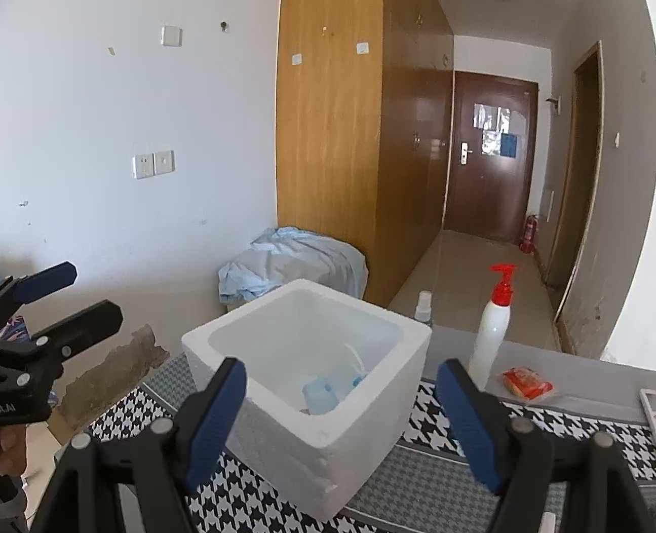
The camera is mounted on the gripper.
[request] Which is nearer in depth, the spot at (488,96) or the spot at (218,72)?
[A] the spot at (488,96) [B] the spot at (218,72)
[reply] B
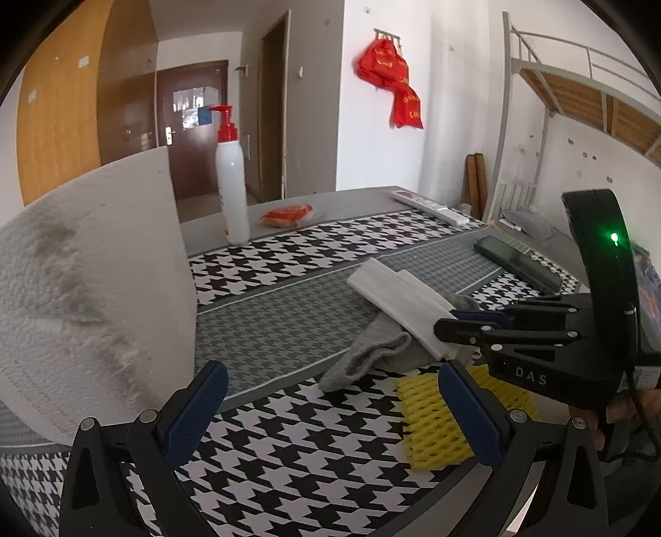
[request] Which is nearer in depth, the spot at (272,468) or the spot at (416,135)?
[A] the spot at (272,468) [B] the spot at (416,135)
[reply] A
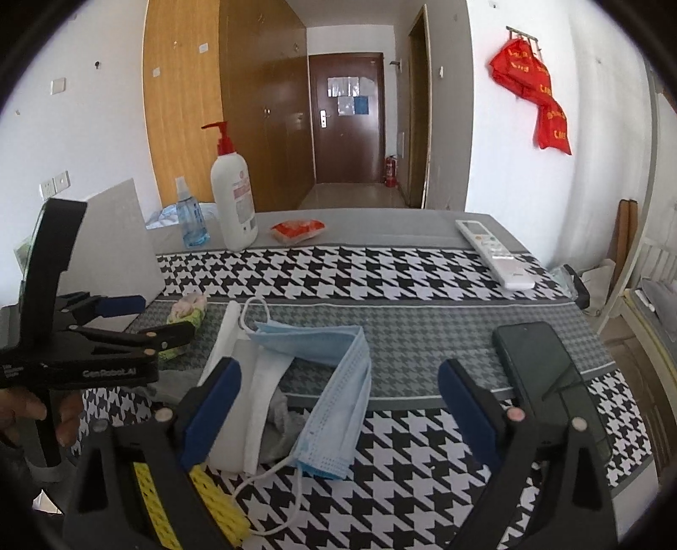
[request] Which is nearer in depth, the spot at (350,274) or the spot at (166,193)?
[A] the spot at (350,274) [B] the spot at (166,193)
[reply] A
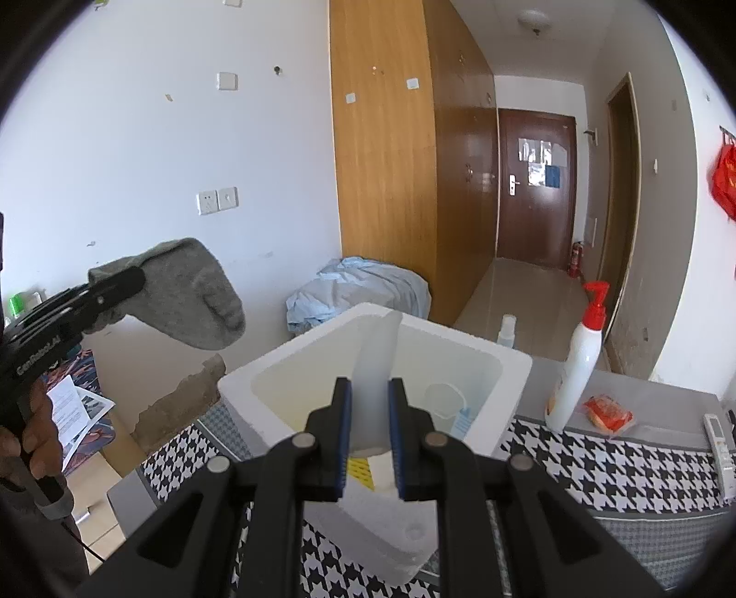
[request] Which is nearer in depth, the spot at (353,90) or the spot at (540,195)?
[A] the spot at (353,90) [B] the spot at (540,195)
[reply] A
